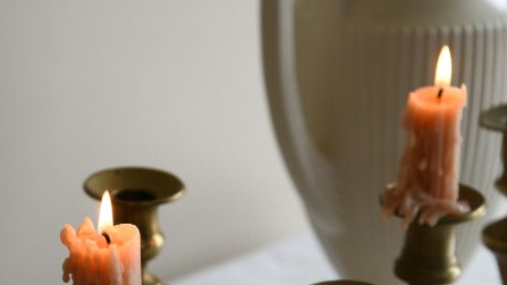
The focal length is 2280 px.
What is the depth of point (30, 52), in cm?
141.9
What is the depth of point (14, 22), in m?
1.400
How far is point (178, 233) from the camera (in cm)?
158.9
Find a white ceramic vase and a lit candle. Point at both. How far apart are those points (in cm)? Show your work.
White ceramic vase: pixel (374, 73), depth ≈ 126.0 cm
Lit candle: pixel (430, 152), depth ≈ 98.9 cm
Difference in the image plane ≈ 5.9 cm
Depth difference = 126.0 − 98.9 = 27.1 cm
Total distance = √(difference in the image plane² + depth difference²) = √(5.9² + 27.1²) = 27.7 cm
